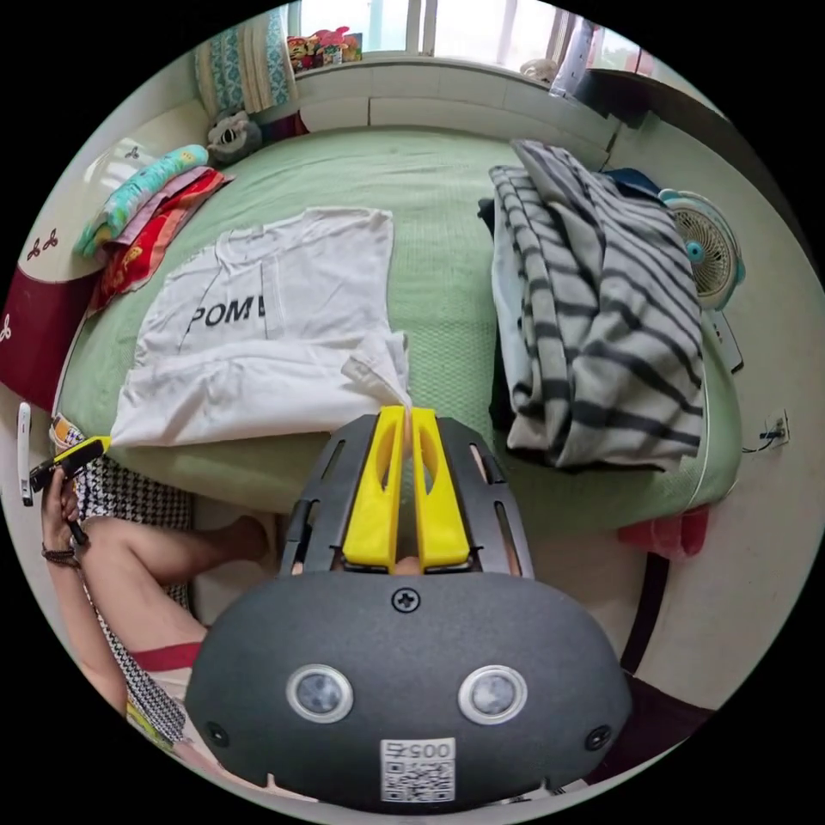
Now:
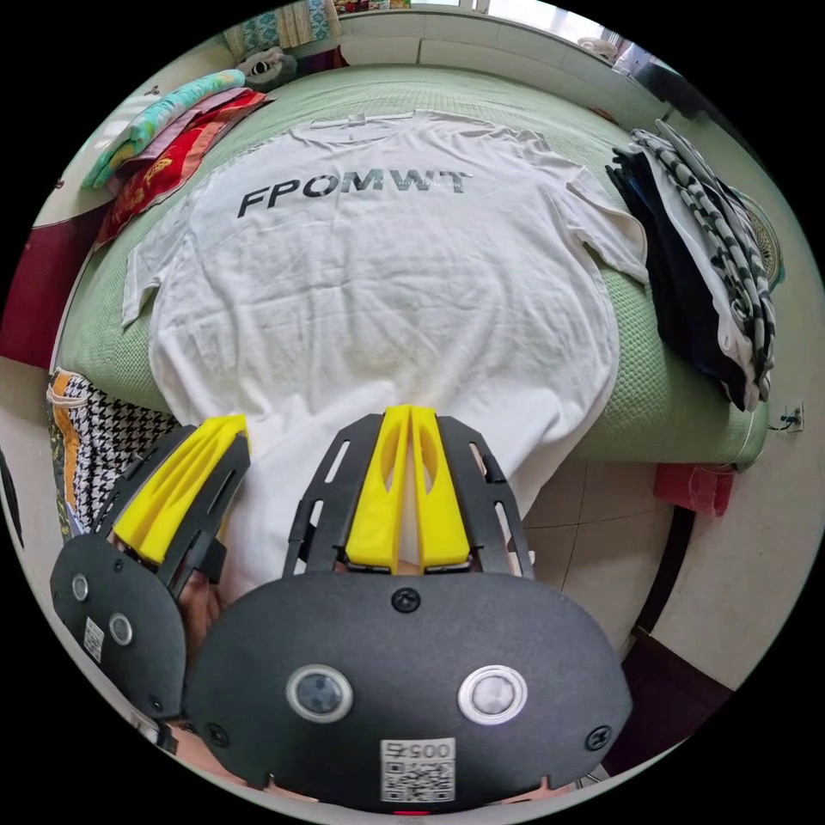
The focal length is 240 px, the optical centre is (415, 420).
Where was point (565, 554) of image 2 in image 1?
hidden
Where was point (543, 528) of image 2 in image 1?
hidden
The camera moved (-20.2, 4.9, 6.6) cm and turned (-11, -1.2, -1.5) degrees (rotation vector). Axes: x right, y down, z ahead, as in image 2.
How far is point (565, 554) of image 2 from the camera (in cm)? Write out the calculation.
In image 1: hidden, so can't triangulate
Depth ~ 63.5 cm
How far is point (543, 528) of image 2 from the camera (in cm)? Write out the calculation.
In image 1: hidden, so can't triangulate
Depth ~ 64.4 cm
